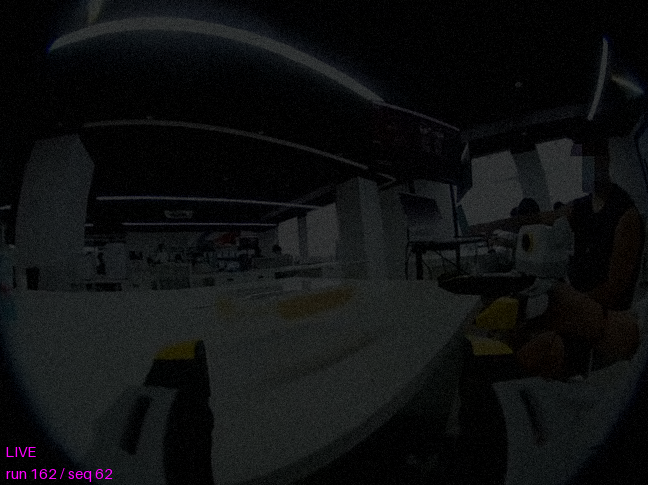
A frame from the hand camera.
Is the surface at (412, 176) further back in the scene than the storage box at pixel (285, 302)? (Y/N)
Y
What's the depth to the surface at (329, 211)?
19.0 feet
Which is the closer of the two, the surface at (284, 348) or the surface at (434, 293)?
the surface at (284, 348)
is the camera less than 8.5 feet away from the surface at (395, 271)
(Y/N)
N
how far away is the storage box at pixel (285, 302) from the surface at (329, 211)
18.4 feet
